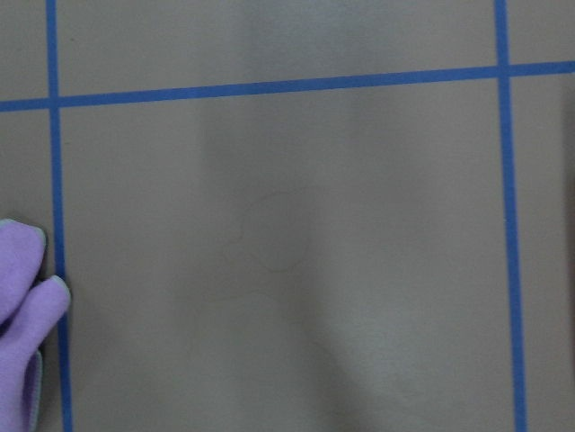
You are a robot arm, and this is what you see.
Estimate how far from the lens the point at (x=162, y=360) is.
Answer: 37.5 centimeters
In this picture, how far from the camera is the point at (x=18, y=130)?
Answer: 38.7 centimeters
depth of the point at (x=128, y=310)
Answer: 37.7 centimeters
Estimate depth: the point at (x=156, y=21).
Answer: 37.4 centimeters
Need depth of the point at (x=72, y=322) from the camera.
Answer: 38.3 centimeters
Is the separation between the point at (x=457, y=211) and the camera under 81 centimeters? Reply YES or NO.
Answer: YES
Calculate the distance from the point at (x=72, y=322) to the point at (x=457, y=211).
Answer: 35.8 centimeters
